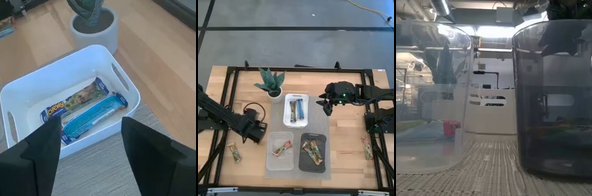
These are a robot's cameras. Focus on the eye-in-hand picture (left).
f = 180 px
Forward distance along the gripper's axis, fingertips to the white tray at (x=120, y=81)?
Approximately 0.181 metres.
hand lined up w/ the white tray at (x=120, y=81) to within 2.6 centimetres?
No.
